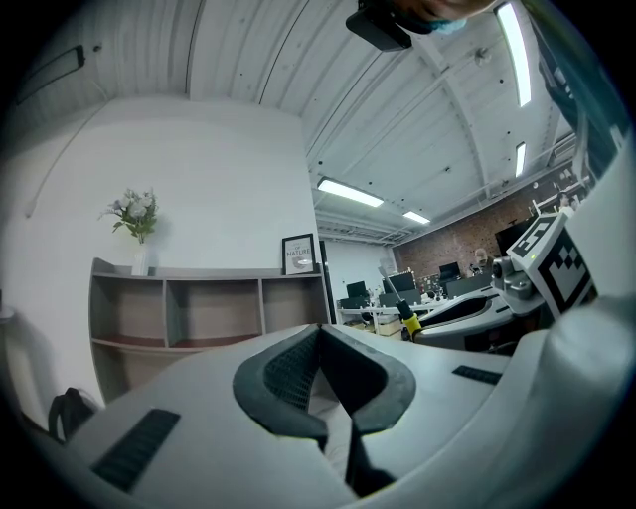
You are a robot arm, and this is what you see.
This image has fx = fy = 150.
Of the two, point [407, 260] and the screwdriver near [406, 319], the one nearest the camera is the screwdriver near [406, 319].
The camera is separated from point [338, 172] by 216 centimetres.
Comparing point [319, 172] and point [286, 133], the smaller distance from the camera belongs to point [286, 133].
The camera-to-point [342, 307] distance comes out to 358 centimetres.
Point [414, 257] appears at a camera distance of 461 centimetres.
